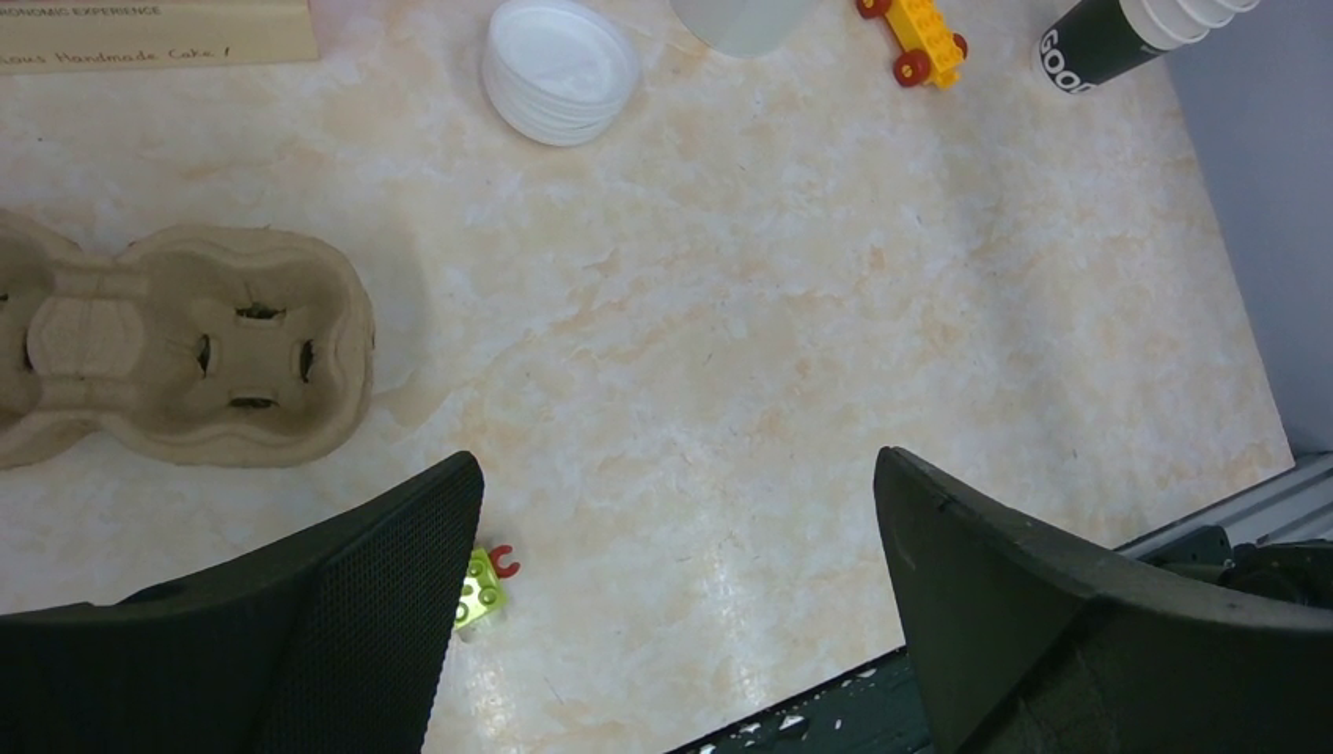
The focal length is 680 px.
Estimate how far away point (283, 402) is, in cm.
33.3
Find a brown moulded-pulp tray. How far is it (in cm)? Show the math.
Position in the image: (192, 344)
Endpoints: (187, 226), (187, 464)
Size in the image = 464 - 226 = 238 px
True size ~ 10.3 cm
Depth = focal length * true size / size in the image = 680 * 10.3 / 238 = 29.4 cm
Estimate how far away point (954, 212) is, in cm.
55.8
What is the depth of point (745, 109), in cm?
50.3
